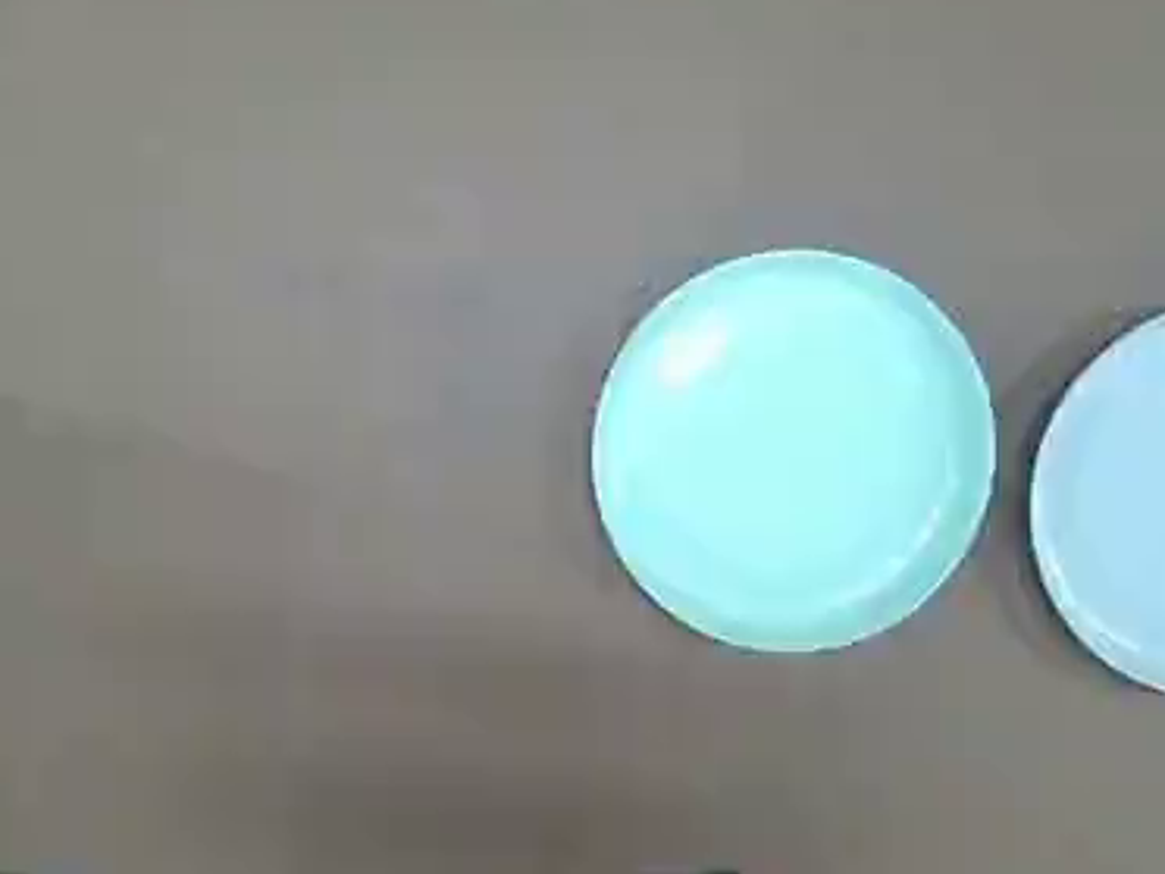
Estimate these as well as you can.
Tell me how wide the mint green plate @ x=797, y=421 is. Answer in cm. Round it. 18 cm
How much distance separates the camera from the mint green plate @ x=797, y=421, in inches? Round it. Close to 23 in.
